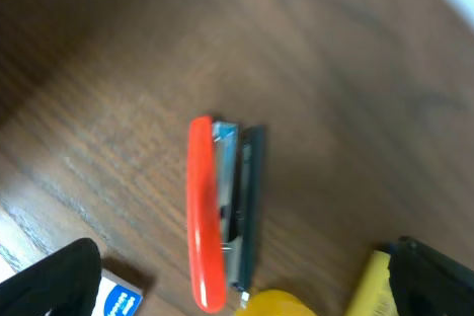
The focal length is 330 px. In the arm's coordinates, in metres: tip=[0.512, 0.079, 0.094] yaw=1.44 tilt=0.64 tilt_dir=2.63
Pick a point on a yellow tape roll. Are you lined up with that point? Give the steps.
Yellow tape roll: at (277, 310)
Spot straight below the gripper: (200, 233)
Offset right in the image ≈ 0.046 m
Offset up in the image ≈ -0.043 m
Image right, in the arm's axes = (cos(yaw), sin(yaw)) = (cos(1.44), sin(1.44)) = (0.130, 0.991)
Image up, in the arm's axes = (-sin(yaw), cos(yaw)) = (-0.991, 0.130)
Move = offset right × image right + offset up × image up = 0.046 × (0.130, 0.991) + (-0.043) × (-0.991, 0.130) = (0.049, 0.040) m
Target = tip + move = (0.512, 0.079) + (0.049, 0.040) = (0.561, 0.119) m
Length of the move = √(0.049² + 0.040²) = 0.063 m
Lined up (within 0.02 m)? 0.063 ≥ 0.02, so no
